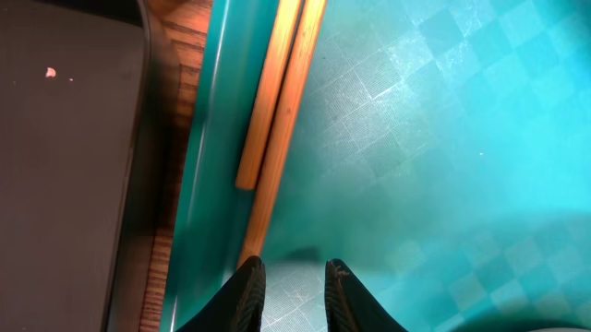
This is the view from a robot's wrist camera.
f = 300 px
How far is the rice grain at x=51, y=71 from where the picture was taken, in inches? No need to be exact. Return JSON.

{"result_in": 4}

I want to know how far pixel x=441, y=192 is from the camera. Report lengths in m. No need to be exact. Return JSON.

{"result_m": 0.11}

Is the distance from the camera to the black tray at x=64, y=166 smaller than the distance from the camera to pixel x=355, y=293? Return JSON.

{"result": false}

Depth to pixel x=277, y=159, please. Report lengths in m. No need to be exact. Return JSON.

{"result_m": 0.10}

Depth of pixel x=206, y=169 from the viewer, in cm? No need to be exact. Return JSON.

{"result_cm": 9}

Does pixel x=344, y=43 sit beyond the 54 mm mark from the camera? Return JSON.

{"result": true}

